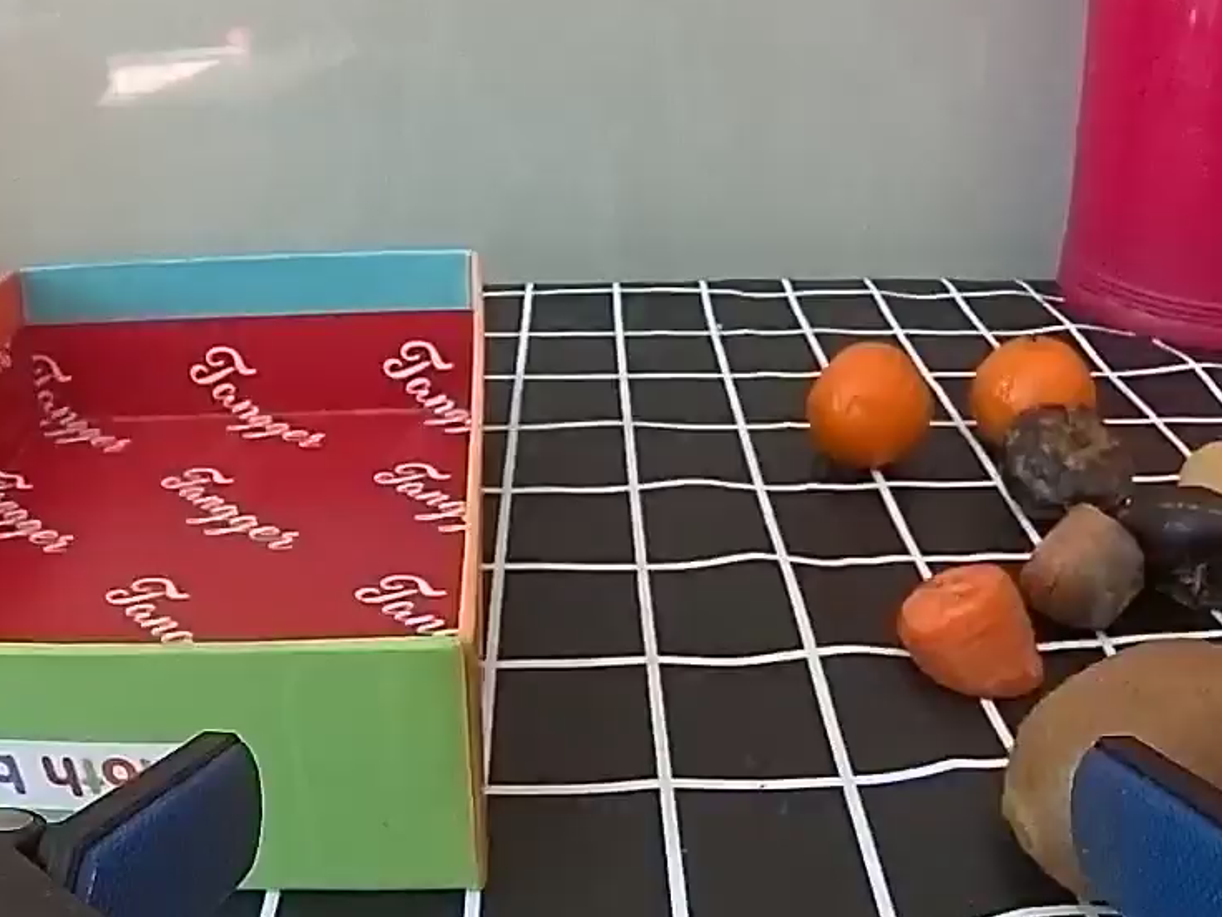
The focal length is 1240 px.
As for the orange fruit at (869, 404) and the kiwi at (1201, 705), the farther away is the orange fruit.
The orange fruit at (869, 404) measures 4.0 cm across.
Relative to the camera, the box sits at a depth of 35.1 cm.
